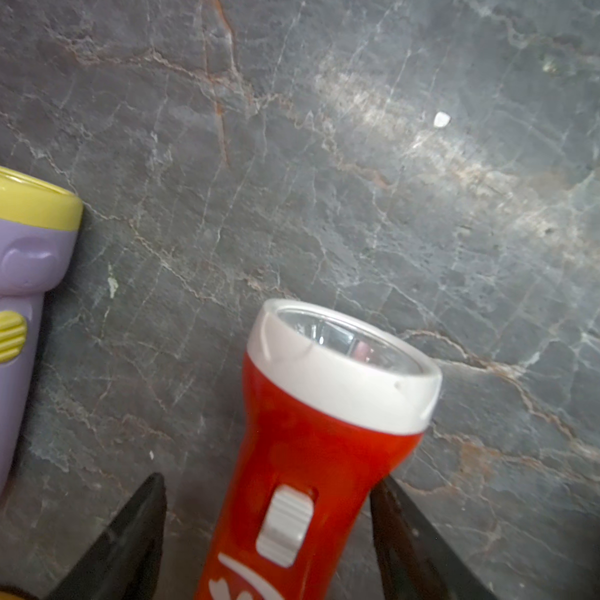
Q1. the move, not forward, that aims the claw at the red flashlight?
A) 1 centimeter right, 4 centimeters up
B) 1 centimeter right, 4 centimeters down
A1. A) 1 centimeter right, 4 centimeters up

